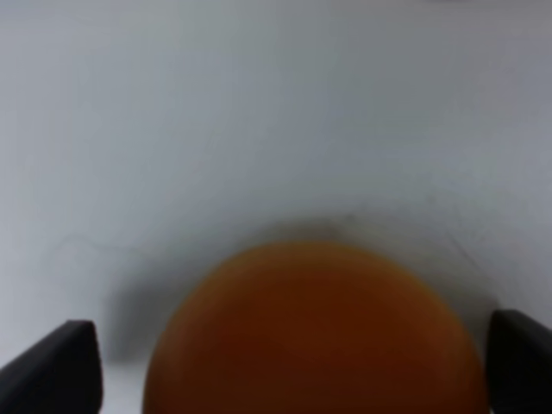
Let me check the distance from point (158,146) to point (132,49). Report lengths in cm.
2.5 cm.

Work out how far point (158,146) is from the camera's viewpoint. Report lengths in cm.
13.2 cm.

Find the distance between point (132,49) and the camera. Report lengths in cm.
13.1 cm.

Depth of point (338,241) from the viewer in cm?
13.0 cm.

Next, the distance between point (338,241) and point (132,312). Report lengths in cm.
5.6 cm.

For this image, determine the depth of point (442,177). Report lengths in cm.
12.7 cm.

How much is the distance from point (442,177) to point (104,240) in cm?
8.6 cm.

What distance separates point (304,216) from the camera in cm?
13.0 cm.

